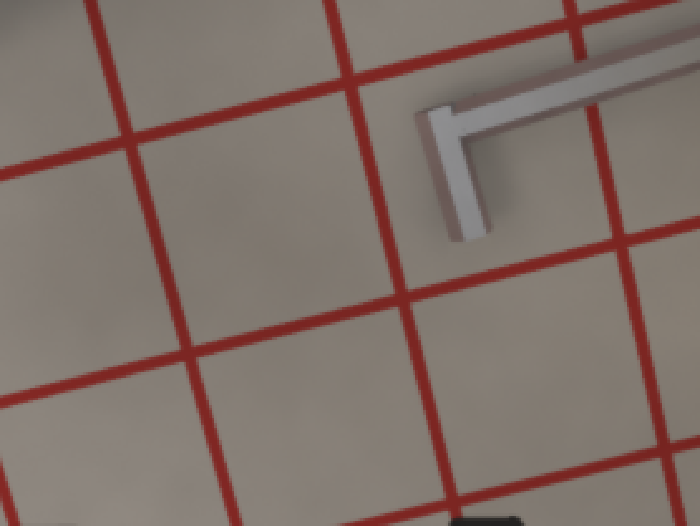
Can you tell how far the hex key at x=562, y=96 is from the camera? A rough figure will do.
That's 227 millimeters.
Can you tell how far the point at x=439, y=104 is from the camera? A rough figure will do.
That's 233 millimeters.
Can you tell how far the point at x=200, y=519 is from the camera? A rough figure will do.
That's 244 millimeters.
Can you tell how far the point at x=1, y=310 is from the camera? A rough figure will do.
That's 230 millimeters.
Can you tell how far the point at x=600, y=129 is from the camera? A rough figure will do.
That's 238 millimeters.
